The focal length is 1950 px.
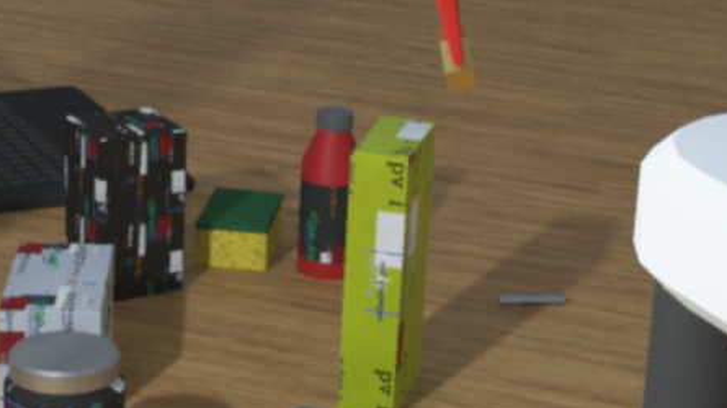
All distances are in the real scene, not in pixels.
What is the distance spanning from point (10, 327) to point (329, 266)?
35.9 cm

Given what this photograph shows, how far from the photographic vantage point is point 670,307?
0.44m

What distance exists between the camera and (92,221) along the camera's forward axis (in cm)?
151.1

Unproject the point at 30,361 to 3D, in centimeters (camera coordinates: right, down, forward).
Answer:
(-19.6, 9.3, 115.7)

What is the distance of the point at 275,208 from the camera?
5.374ft

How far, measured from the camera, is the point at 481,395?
4.588 feet

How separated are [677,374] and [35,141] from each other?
1479 mm

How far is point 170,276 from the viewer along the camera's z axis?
1547 millimetres

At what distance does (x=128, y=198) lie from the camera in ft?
4.94

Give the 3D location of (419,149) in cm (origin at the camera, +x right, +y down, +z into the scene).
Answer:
(3.8, -3.7, 132.0)

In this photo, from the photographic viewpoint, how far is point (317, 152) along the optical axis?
1.57 meters

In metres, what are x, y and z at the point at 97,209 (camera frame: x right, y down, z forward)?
(-0.204, 0.004, 1.500)

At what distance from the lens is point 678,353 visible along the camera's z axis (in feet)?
1.43

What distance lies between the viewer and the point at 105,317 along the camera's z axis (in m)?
1.35
